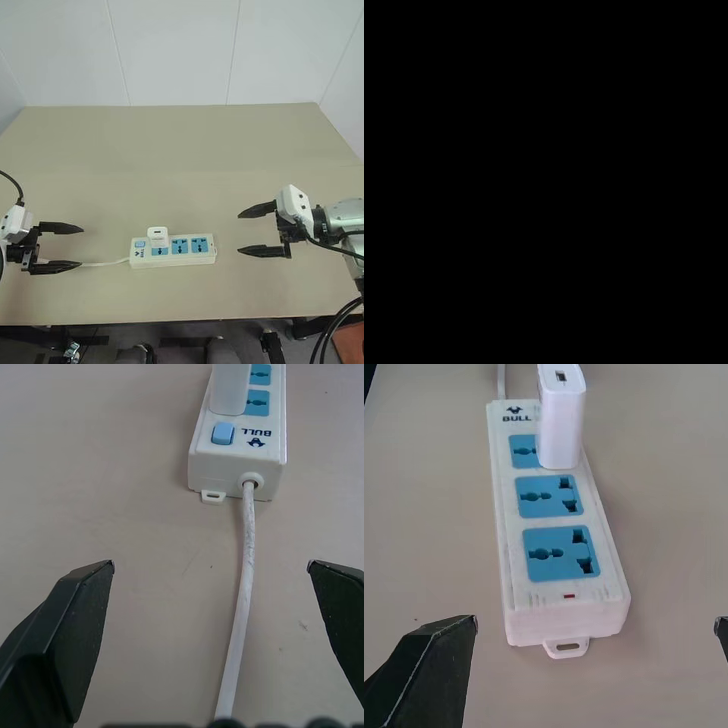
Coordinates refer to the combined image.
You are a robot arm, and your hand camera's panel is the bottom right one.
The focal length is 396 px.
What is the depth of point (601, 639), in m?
0.197
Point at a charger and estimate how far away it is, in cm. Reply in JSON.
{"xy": [559, 412], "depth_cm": 20.4}
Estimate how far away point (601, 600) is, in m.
0.178
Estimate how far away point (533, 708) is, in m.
0.173
